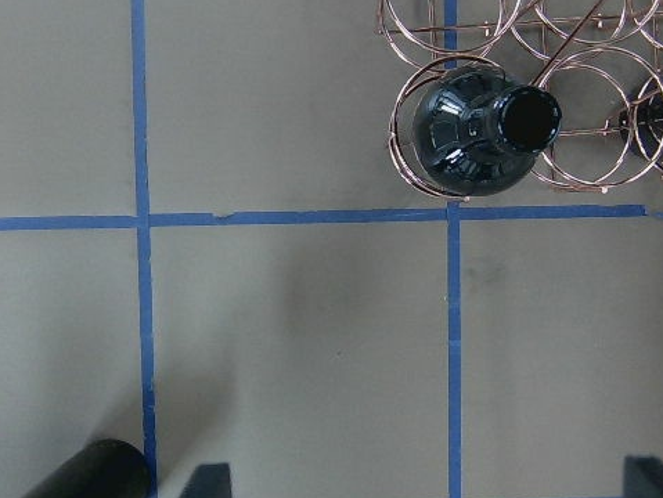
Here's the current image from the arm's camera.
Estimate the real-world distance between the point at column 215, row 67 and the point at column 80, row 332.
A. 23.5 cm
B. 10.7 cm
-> A
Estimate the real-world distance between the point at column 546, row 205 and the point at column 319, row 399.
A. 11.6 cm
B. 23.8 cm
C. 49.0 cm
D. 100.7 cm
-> B
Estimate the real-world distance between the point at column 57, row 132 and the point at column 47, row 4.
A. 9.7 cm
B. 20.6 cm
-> A
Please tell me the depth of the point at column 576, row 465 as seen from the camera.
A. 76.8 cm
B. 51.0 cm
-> B
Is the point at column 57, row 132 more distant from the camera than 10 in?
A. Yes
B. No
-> A
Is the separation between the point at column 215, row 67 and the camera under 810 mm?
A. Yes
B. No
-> A
